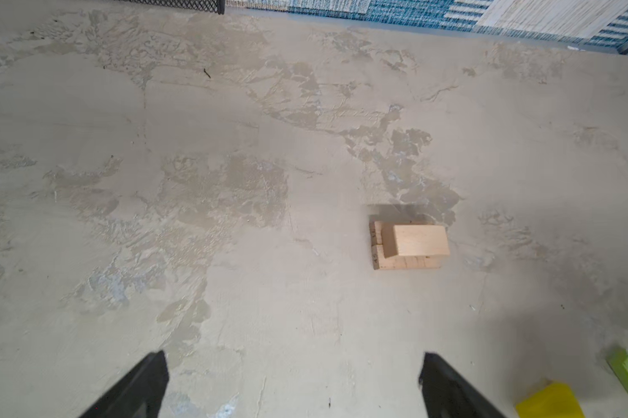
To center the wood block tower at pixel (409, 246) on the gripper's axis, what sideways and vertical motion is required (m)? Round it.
Right: 0.12 m, down: 0.10 m.

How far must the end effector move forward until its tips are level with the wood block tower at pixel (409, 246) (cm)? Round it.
17 cm.

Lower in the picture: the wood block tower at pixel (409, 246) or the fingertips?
The fingertips.

